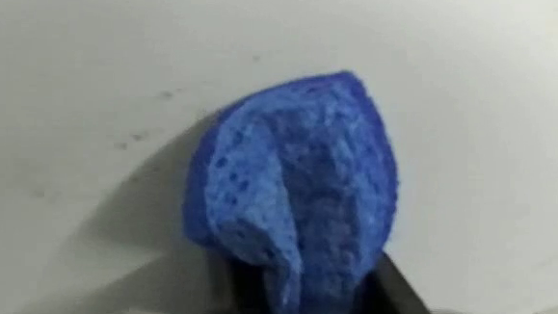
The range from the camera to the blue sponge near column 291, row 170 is 15.2 centimetres.
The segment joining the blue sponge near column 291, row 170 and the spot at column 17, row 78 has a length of 6.6 centimetres.
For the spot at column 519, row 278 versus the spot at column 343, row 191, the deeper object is the spot at column 519, row 278.
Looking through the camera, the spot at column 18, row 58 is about 15.8 centimetres away.
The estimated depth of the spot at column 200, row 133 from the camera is 16.8 centimetres.
